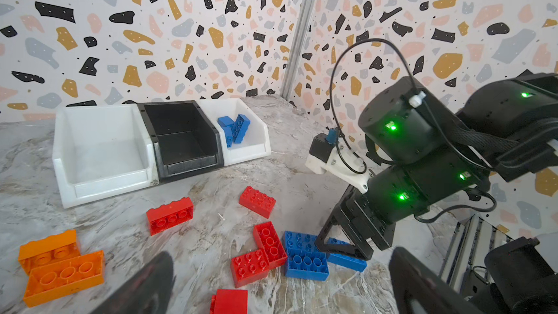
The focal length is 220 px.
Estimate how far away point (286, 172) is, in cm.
53.2
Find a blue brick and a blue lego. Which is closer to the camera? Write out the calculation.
Blue brick: at (307, 265), depth ≈ 33.3 cm
Blue lego: at (242, 122), depth ≈ 55.5 cm
Comparison: 33.3 < 55.5
Closer to the camera: blue brick
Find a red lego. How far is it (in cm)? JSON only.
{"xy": [172, 213], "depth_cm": 34.3}
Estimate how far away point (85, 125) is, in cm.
41.7
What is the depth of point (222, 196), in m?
0.423
